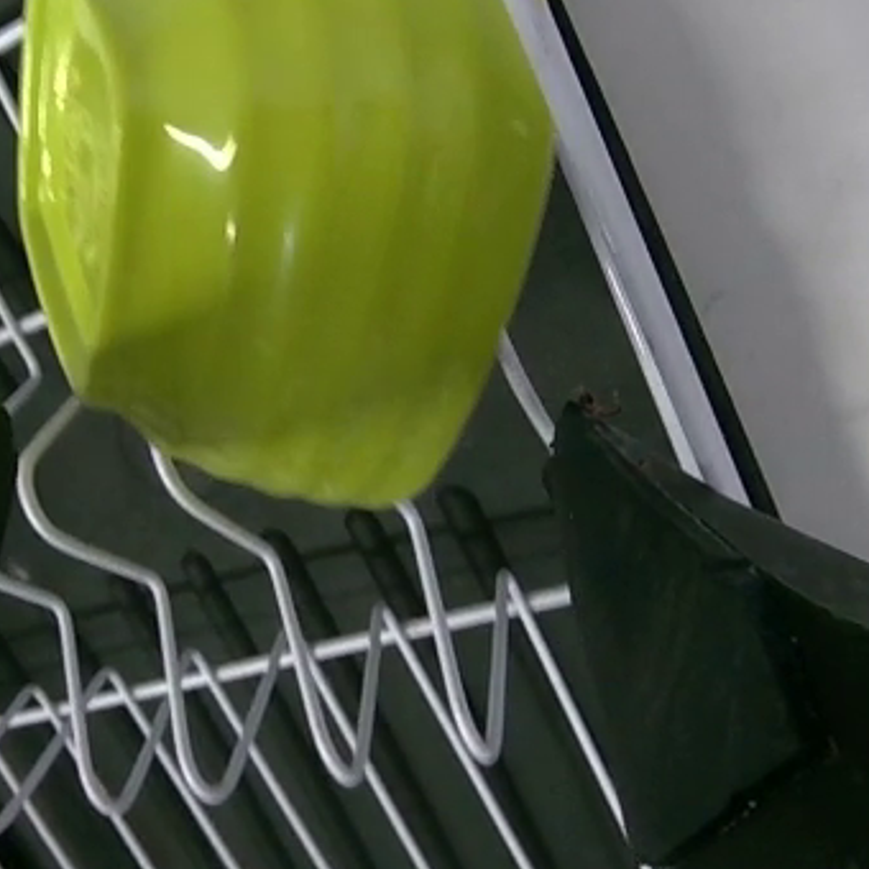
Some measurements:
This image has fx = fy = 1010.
1. How far left or right of the fingertips is the lime green glossy round bowl at (284, 162)? (in m)
0.002 to the right
2. What is the remaining forward travel for the fingers to reach the lime green glossy round bowl at (284, 162)? (in m) Leave out the unit.
0.006
